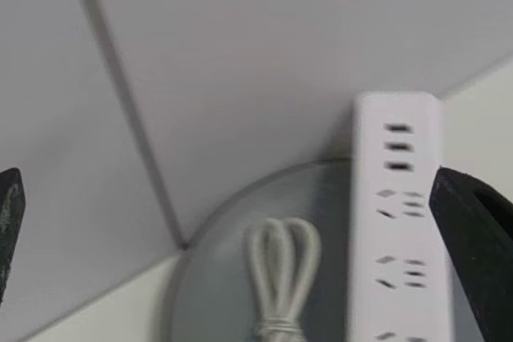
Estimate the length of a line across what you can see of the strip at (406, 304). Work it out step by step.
Actual size ≈ 5.0 cm
Edges: (348, 304), (452, 304)
Apparent size = 452 - 348 = 104 px
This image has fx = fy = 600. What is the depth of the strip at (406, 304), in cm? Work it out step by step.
Distance = focal length · actual size / apparent size = 600 · 5.0 / 104 = 28.8 cm
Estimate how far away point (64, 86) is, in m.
0.262
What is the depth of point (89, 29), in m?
0.248
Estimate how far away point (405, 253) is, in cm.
31.4
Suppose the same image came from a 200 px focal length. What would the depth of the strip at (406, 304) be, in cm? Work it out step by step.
Distance = focal length · actual size / apparent size = 200 · 5.0 / 104 = 9.6 cm
